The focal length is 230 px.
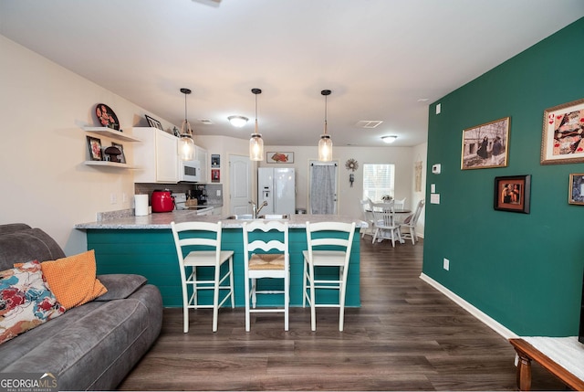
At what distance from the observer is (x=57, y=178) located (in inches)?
81.3

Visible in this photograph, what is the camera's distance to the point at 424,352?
1745 millimetres

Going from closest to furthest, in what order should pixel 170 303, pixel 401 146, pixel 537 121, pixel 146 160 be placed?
pixel 537 121, pixel 170 303, pixel 146 160, pixel 401 146

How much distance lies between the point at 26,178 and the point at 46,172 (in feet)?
0.55

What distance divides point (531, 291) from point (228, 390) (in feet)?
7.77

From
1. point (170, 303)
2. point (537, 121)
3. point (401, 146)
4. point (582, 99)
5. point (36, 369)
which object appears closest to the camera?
point (36, 369)

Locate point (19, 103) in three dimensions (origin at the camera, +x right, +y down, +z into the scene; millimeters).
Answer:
(-2130, -721, 1768)

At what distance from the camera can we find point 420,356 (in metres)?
1.70

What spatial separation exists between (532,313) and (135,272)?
3.58m

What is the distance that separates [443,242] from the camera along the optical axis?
2.77 metres

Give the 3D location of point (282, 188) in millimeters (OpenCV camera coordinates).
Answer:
(-237, -181, 5594)

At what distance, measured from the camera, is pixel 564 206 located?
1572mm

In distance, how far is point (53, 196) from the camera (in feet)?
6.66

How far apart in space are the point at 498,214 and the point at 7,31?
4.17 metres

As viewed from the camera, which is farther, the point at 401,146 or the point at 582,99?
the point at 401,146

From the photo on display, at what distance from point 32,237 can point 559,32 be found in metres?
3.99

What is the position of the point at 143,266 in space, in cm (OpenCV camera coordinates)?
(-155, 74, 237)

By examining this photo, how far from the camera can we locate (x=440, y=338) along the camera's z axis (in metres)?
1.90

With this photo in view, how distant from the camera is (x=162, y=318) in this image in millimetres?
2033

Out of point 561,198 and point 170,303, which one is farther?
point 170,303

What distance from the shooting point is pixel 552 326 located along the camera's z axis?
1.66 meters

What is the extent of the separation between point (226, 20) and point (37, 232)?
204 centimetres

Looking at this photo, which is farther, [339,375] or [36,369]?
[339,375]
